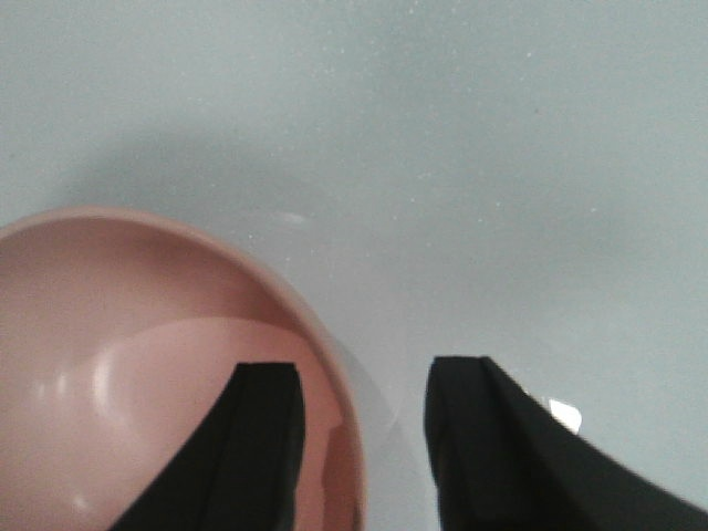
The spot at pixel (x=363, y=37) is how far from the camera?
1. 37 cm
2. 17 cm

2. 17 cm

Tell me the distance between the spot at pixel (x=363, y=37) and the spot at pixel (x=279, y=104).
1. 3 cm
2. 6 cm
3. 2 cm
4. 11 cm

1. 3 cm

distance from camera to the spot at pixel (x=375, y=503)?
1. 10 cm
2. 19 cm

2. 19 cm

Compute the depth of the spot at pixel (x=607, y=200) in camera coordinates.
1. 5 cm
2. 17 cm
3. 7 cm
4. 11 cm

2. 17 cm

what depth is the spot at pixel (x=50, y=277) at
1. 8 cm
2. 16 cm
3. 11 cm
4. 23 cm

2. 16 cm

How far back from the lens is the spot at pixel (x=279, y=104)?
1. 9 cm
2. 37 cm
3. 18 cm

3. 18 cm

